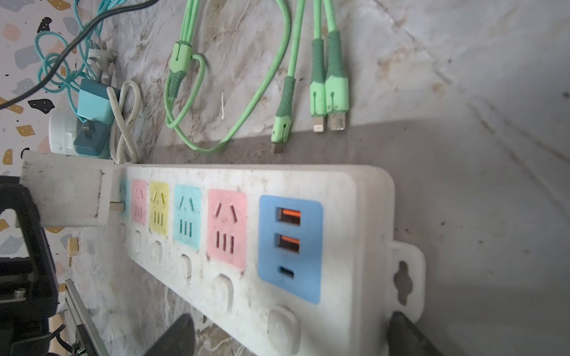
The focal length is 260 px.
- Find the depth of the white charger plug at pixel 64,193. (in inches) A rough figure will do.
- Around 8 in
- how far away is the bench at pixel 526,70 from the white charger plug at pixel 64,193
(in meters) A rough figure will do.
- Around 0.28 m
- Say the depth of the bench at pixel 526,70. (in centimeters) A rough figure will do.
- Around 7 cm
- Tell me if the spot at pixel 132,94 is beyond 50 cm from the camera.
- No
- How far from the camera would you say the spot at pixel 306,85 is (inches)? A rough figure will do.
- Around 5 in
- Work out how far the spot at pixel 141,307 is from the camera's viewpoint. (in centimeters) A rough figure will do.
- Around 30 cm
